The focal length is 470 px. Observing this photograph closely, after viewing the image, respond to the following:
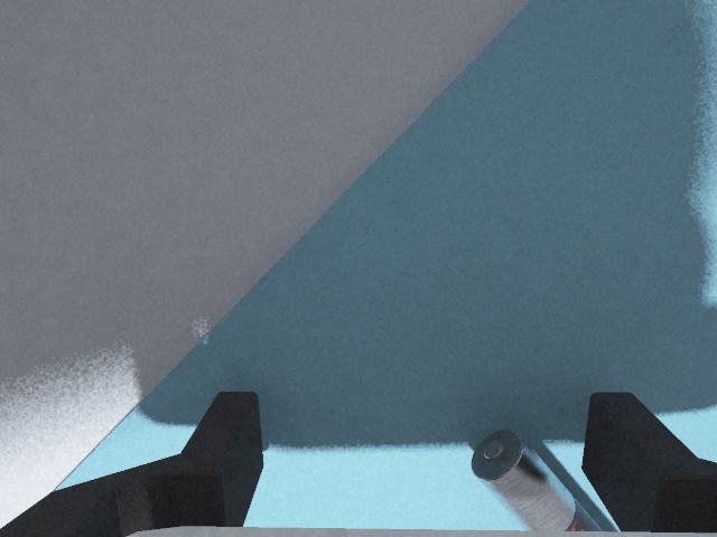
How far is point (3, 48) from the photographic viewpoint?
0.095 m

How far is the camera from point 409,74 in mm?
97

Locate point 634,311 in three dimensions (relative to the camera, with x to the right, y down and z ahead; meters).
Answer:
(0.064, 0.010, 0.108)

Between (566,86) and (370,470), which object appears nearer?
(566,86)

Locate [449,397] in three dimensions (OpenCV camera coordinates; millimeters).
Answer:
(22, 31, 113)

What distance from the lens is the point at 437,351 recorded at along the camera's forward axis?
0.110m

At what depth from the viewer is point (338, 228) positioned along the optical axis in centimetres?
10.3

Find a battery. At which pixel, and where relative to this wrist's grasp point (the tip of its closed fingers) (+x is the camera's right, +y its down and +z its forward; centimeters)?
(527, 486), offset (2.3, 1.0, -0.5)

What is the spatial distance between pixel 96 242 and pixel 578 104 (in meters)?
0.108

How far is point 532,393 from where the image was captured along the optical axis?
0.372ft

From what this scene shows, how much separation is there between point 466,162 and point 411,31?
0.094 feet

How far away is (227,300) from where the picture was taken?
109 mm

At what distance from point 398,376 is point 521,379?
0.030 meters

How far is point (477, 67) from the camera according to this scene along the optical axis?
9.5 centimetres

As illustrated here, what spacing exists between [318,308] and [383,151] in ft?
0.124

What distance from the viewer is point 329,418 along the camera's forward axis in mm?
115
